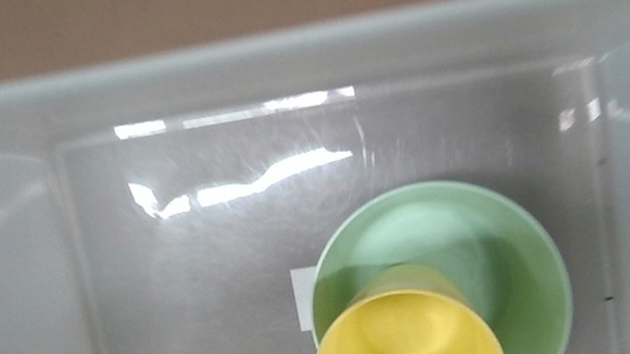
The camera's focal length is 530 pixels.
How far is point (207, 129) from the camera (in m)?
0.28
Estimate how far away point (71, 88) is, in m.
0.19
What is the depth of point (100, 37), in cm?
28.2
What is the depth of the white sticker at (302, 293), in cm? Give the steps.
Real size ≈ 3.5 cm
Endpoints: (302, 268), (302, 330)
Apparent size = 330 - 268 = 62 px
Depth = focal length * real size / apparent size = 530 * 3.5 / 62 = 29.9 cm
